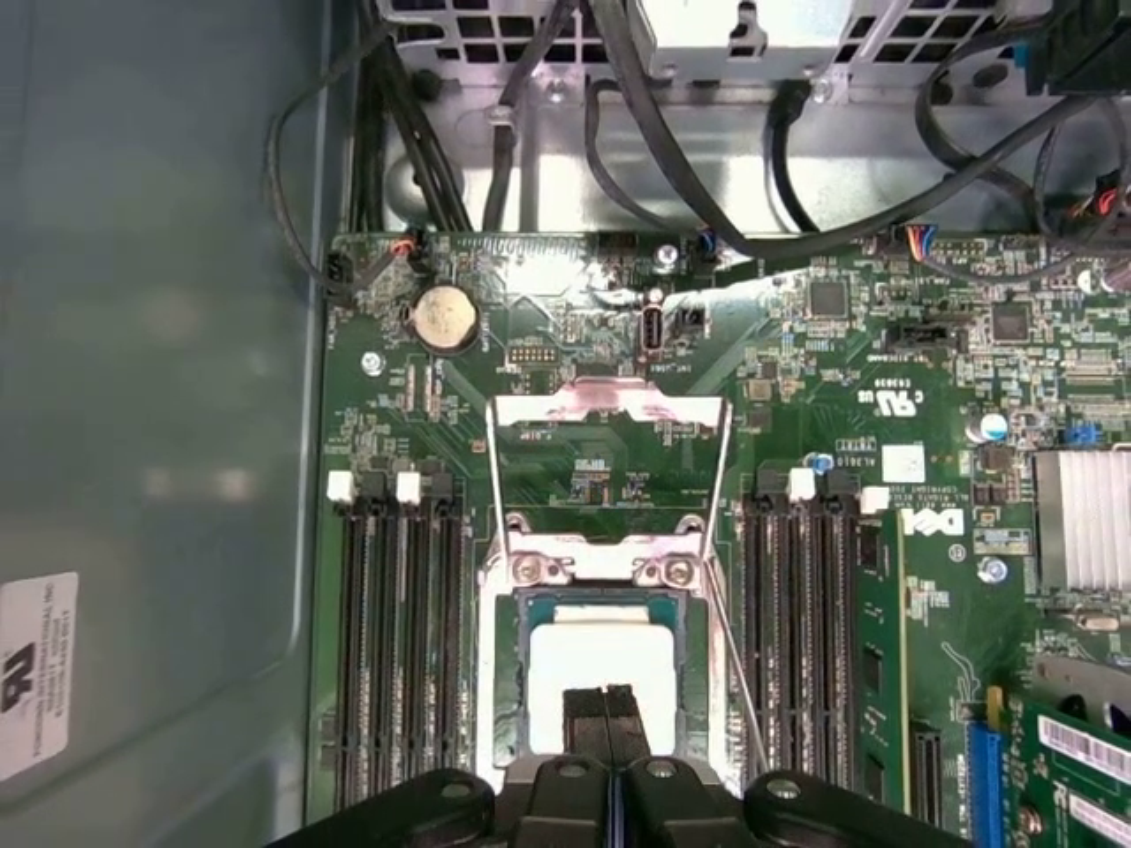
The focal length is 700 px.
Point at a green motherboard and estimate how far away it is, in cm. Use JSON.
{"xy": [575, 428], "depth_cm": 22.2}
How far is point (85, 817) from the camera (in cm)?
12.3
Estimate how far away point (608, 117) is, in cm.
24.8
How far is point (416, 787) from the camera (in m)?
0.10
